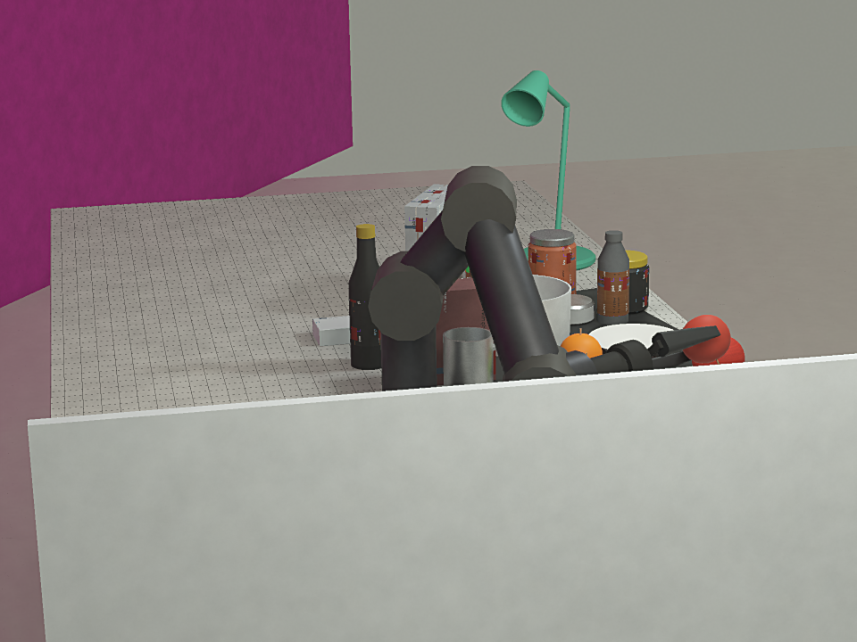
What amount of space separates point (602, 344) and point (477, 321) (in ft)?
0.90

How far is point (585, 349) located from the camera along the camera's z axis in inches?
112.82

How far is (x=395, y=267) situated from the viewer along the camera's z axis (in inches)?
101.93

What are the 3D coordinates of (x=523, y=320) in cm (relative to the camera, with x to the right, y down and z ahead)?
(12.8, -0.1, 246.3)

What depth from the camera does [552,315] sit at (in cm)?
298.0

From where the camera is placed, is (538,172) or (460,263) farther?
(538,172)

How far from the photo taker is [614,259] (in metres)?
3.12

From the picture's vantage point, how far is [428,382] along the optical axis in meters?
2.65

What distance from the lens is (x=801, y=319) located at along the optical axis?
5.51m

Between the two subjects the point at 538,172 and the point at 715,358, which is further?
the point at 538,172

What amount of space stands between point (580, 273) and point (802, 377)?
118.9 cm

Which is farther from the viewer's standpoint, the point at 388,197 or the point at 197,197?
the point at 197,197

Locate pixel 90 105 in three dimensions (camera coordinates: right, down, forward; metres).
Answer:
(-1.133, -0.723, 6.140)

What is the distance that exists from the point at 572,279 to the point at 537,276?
0.598ft

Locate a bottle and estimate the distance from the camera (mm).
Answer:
(359, 300), 2910 mm

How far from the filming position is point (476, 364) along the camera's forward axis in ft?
8.96

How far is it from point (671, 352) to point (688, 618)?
373 millimetres

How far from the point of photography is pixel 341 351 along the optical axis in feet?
9.97
